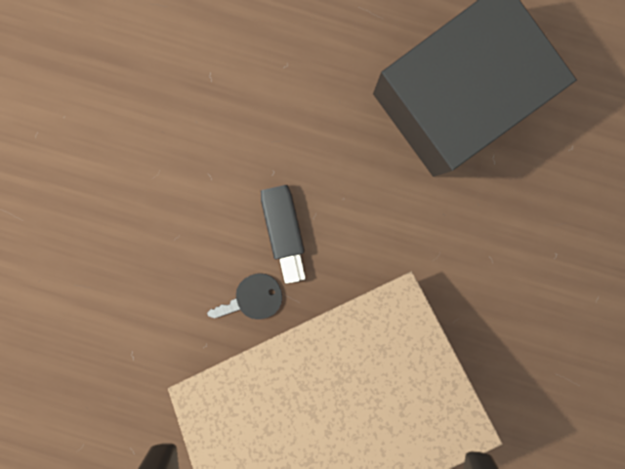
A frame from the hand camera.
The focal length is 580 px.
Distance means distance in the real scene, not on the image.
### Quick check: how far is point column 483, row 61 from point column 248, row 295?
18.5 cm

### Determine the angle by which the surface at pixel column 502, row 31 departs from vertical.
90 deg

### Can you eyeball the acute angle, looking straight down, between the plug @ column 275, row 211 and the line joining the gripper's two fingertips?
76 deg

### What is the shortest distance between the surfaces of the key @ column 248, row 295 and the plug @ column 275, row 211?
0.5 cm

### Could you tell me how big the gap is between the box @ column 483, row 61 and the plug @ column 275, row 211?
7.2 cm

